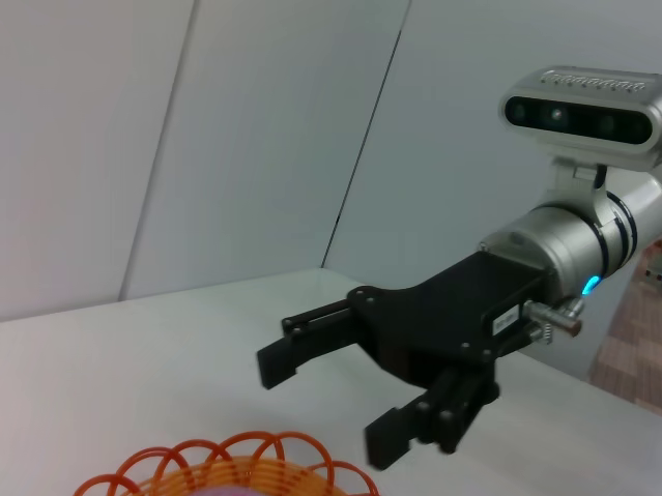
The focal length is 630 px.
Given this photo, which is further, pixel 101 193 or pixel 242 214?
pixel 242 214

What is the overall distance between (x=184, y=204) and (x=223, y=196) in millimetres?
56

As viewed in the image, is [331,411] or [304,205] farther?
[304,205]

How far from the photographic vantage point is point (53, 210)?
1.544 feet

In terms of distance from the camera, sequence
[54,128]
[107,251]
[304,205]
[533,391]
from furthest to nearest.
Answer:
1. [304,205]
2. [533,391]
3. [107,251]
4. [54,128]

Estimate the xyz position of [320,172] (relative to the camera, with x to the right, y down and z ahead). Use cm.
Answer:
(-1.3, -9.7, 80.4)

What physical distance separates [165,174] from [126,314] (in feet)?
0.416

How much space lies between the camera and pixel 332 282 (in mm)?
854

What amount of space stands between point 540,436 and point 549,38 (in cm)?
48.1

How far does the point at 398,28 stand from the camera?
851mm

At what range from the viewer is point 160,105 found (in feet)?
1.720

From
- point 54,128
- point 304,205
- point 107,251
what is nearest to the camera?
point 54,128

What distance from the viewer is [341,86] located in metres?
0.773

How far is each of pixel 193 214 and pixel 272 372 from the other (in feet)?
1.136

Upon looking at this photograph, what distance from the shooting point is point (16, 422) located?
1.182 ft

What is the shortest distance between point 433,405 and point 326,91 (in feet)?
1.836

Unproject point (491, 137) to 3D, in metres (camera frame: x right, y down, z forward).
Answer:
(0.207, -0.143, 0.820)

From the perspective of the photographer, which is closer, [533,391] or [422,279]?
[533,391]

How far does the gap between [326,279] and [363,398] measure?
33.6cm

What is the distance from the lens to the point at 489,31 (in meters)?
0.812

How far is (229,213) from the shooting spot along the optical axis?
2.178 feet

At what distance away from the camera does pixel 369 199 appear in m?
0.891

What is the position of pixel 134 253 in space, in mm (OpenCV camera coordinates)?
(-175, 5, 562)
